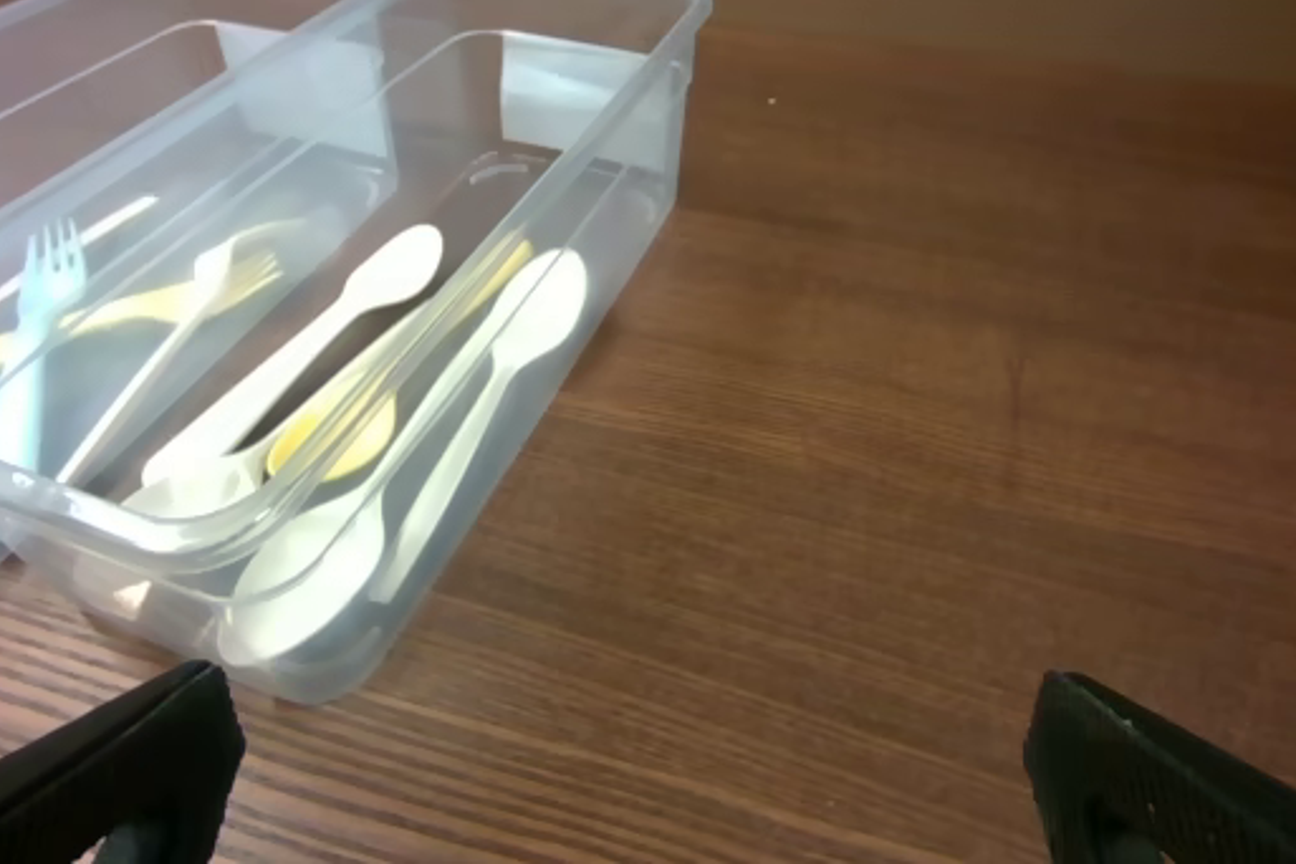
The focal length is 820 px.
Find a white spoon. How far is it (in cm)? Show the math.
Pixel: (395, 271)
Edge pixels: (144, 481), (440, 236)
Size in the image = sqrt((440 - 144)**2 + (481 - 236)**2) = 384 px
Actual size ~ 15.9 cm
Depth = focal length * actual size / size in the image = 820 * 15.9 / 384 = 34.0 cm
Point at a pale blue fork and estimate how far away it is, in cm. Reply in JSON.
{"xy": [59, 269], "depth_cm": 25.8}
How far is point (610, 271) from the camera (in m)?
0.341
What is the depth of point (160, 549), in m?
0.160
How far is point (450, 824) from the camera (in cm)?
21.0
